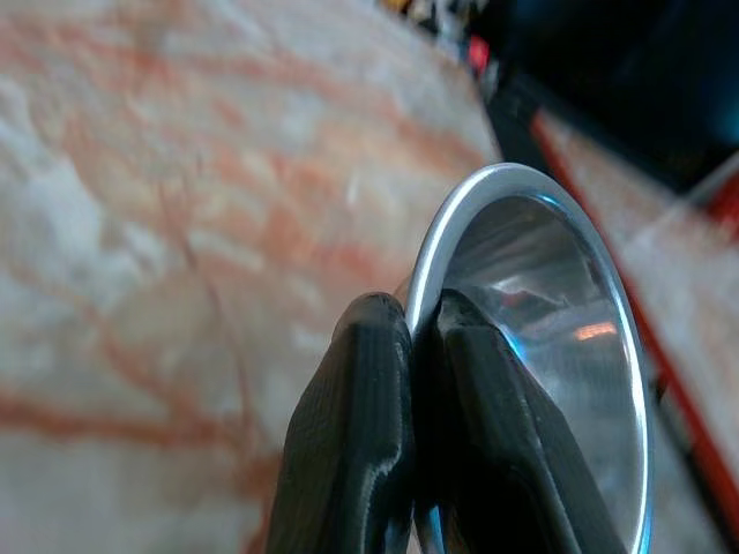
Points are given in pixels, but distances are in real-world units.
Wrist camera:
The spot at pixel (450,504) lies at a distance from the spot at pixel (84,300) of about 157 millimeters.
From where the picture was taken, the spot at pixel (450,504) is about 65 millimeters away.
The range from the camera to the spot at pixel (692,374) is 402 millimeters.
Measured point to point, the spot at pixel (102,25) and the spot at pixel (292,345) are 254 millimeters apart.
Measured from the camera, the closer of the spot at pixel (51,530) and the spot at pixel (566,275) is the spot at pixel (51,530).
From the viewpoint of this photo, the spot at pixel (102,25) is 299 millimeters away.
